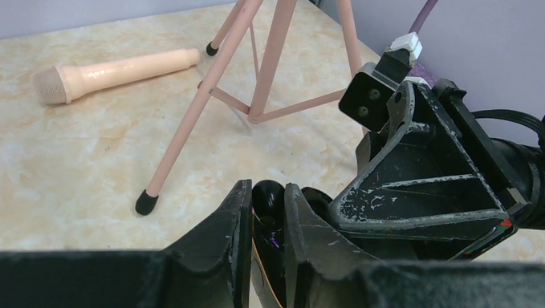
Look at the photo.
**Question:** Tell me whether the point at 60,216 is closer to the camera than the point at 362,78.
Options: No | Yes
**Answer:** No

**Question:** what is distance of the point at 49,117 to the camera
Options: 73.5 cm | 43.3 cm | 124.6 cm
**Answer:** 43.3 cm

**Question:** The point at 368,144 to the point at 362,78, how far?
Options: 25.8 cm | 5.6 cm | 12.0 cm
**Answer:** 5.6 cm

**Question:** Give the range difference of the point at 425,76 relative to the point at 501,253.
Options: 23.9 cm | 36.8 cm
**Answer:** 23.9 cm

**Question:** depth check: the point at 269,168 vs the point at 368,144, which is farther
Options: the point at 368,144 | the point at 269,168
**Answer:** the point at 269,168

**Question:** Between the point at 60,216 and the point at 49,117, what's the distance?
Options: 8.9 cm | 14.9 cm
**Answer:** 14.9 cm

